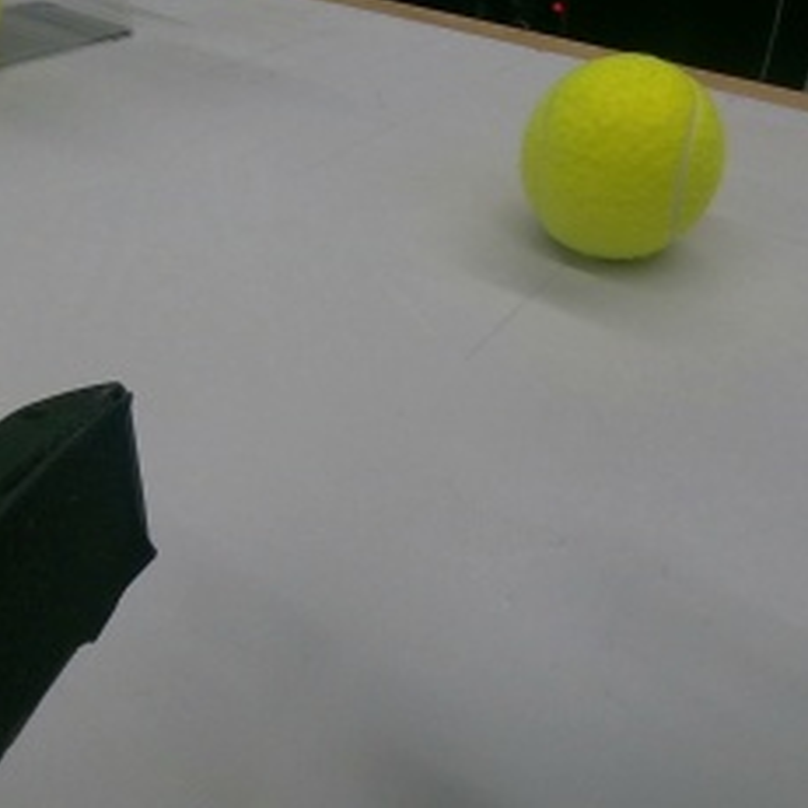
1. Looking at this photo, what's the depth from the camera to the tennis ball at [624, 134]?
About 22.4 cm
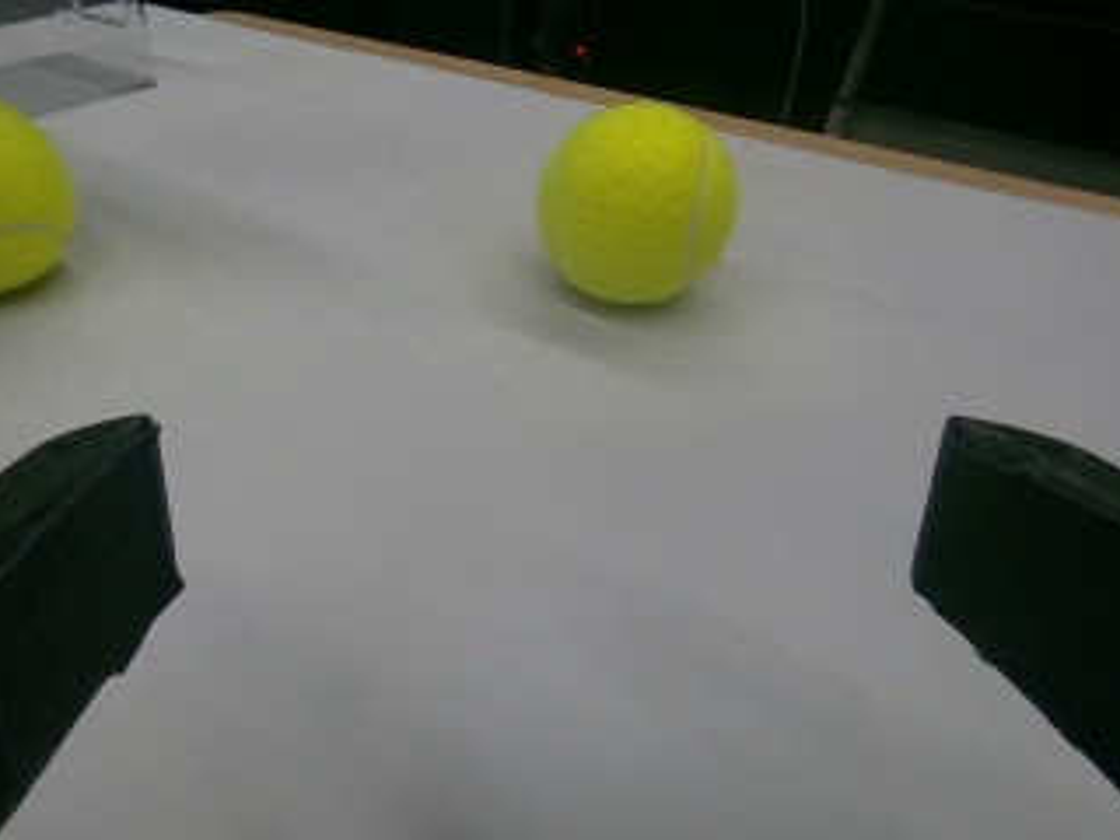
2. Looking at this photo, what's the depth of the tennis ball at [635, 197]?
About 22.9 cm
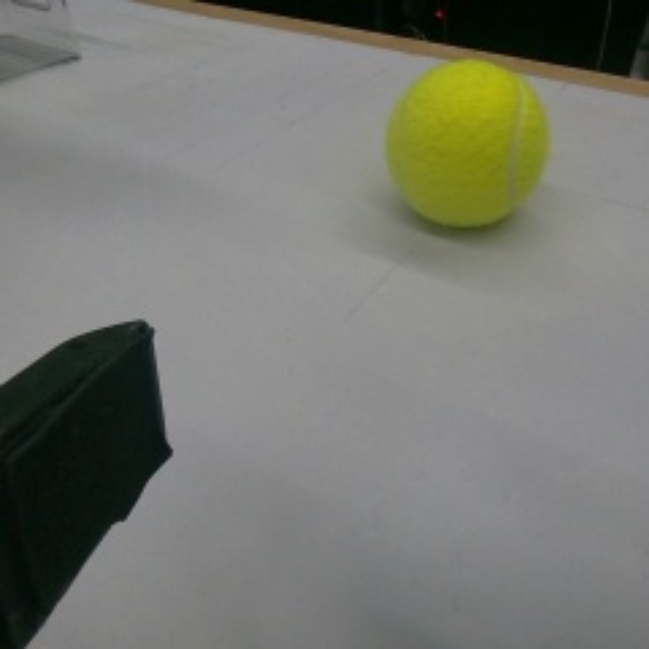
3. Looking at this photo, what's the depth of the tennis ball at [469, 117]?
About 21.2 cm
